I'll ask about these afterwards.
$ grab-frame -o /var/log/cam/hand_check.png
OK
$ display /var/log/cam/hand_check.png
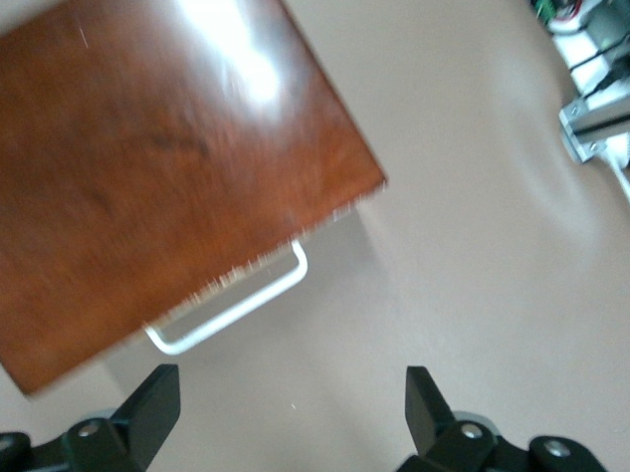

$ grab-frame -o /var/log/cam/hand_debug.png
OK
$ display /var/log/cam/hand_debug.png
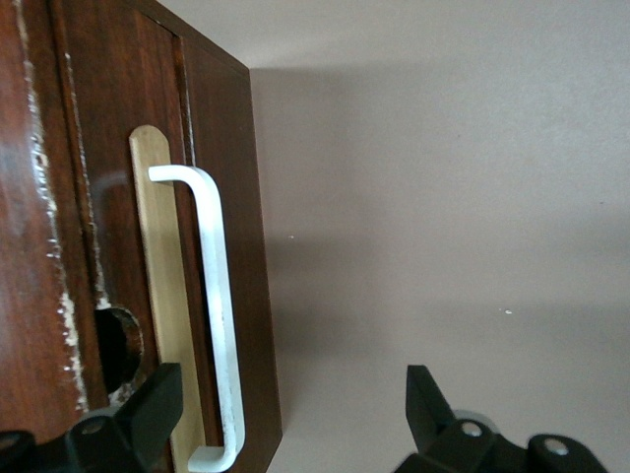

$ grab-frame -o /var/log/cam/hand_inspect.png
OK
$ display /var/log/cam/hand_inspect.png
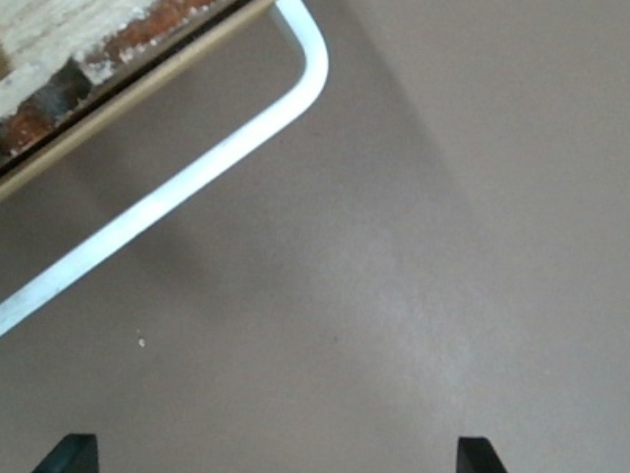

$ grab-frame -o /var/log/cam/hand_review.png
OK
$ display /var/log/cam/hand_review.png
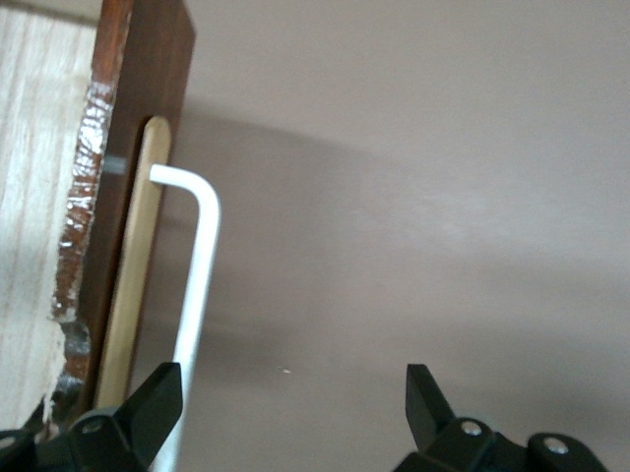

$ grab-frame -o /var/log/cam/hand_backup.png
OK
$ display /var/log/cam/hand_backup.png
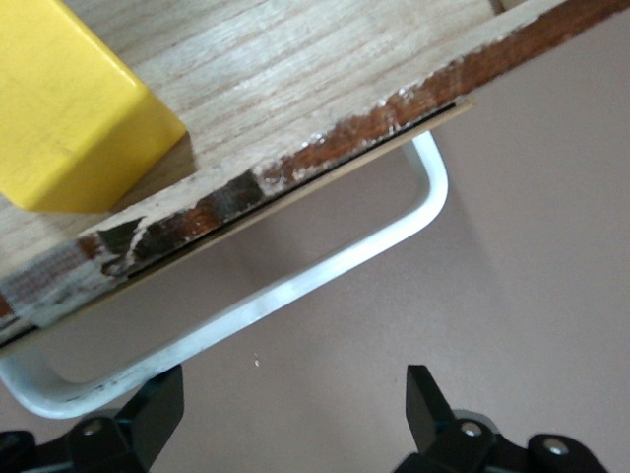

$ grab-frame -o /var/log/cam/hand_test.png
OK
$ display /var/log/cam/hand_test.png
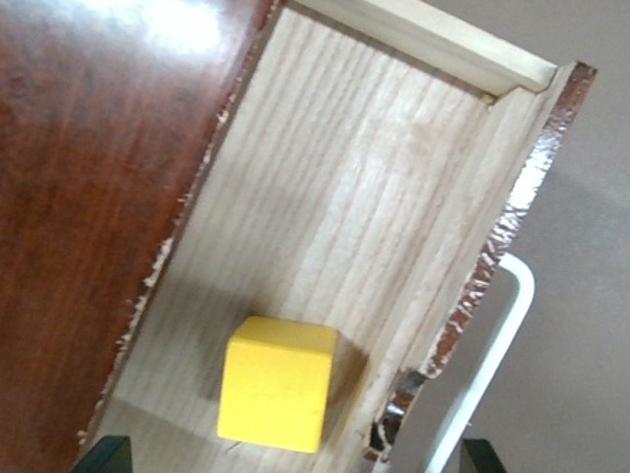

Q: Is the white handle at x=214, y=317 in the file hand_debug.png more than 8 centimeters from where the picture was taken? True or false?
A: true
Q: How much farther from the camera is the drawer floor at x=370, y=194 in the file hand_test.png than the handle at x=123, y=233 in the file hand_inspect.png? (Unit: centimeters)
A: 12.1
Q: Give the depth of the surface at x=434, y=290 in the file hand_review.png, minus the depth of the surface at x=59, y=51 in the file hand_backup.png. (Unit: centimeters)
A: 22.2
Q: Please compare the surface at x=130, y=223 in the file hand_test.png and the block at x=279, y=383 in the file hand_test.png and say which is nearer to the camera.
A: surface at x=130, y=223 in the file hand_test.png
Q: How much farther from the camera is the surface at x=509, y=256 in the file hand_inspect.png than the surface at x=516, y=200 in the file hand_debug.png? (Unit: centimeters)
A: 6.8
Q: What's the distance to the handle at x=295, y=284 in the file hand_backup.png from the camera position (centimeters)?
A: 13.2
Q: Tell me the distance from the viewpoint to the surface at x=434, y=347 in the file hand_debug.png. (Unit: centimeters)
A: 32.5
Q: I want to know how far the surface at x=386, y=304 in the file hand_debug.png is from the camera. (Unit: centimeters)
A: 33.0
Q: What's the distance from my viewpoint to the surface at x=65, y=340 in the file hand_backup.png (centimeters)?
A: 26.7
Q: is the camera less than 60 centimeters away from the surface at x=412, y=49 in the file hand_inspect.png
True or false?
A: true
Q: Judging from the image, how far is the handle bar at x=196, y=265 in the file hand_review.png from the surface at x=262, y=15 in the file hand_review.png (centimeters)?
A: 25.1
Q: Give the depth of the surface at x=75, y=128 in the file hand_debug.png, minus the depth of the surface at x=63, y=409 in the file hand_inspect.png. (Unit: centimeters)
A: -16.7
